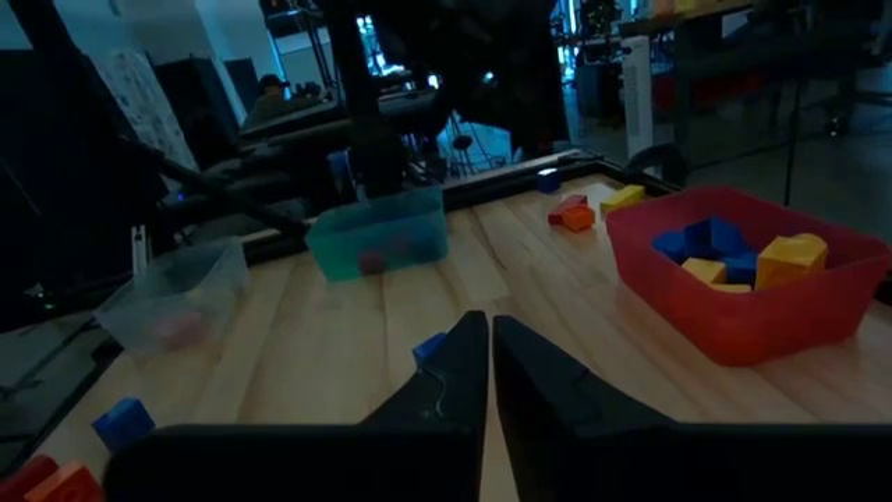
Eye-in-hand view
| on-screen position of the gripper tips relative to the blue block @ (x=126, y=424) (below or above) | above |
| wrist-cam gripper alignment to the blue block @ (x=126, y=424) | left 28.5 cm; down 21.3 cm |
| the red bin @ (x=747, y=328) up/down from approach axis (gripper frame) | down 9.5 cm |
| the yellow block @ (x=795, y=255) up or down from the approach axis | down |
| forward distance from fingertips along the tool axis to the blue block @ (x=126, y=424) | 20.9 cm |
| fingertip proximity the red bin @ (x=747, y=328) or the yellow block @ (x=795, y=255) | the red bin |
